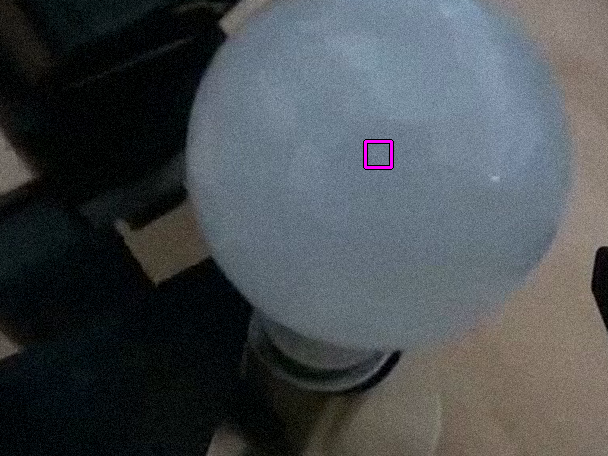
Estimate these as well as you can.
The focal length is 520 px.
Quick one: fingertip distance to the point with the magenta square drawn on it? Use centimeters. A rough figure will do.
5
